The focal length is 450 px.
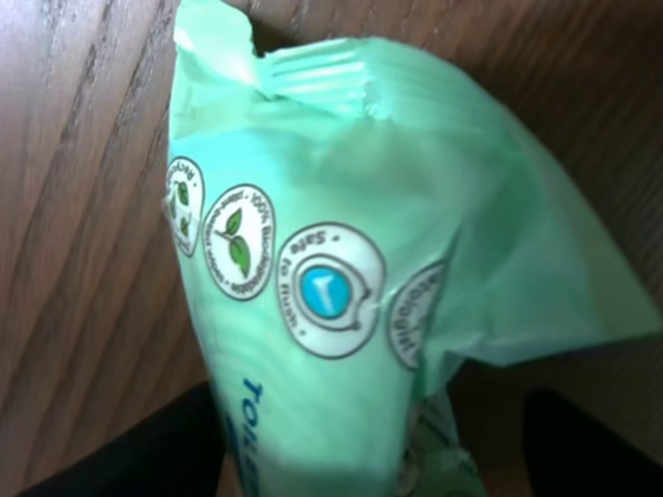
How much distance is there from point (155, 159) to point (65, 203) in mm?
21

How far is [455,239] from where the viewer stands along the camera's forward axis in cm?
4.3

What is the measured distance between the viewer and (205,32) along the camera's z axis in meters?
0.072

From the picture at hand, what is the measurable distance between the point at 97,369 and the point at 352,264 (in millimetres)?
93

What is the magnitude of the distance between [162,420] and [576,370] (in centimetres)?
10.4

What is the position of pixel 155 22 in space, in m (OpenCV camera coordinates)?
(-0.031, -0.040, 0.081)

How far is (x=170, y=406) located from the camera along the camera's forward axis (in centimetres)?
8.2

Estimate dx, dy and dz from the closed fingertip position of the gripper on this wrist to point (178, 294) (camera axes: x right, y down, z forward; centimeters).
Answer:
(-4.3, -2.3, 1.0)

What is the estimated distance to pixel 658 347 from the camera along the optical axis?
115 millimetres

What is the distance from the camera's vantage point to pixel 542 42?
8.2 centimetres

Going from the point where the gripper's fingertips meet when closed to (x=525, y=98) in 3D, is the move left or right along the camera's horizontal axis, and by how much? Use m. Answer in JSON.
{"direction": "right", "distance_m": 0.030}

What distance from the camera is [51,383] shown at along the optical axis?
0.379 ft

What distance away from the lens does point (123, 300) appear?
0.106 meters

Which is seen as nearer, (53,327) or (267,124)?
(267,124)

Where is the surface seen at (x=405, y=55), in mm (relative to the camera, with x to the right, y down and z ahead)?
(8, -22, 50)

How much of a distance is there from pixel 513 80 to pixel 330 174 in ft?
0.182

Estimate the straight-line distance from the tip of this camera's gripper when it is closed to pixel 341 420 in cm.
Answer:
4.5

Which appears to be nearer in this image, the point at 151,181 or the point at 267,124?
the point at 267,124

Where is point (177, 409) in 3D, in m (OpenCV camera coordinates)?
(-0.027, 0.028, 0.081)

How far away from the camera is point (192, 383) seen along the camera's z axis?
116mm

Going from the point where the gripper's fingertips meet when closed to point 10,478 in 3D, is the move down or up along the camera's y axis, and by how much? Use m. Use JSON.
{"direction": "down", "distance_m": 0.028}

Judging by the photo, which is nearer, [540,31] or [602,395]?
[540,31]

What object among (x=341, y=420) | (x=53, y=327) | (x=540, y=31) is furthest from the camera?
(x=53, y=327)

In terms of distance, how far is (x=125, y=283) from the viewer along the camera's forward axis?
0.104m

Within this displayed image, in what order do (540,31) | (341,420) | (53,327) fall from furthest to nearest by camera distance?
(53,327)
(540,31)
(341,420)
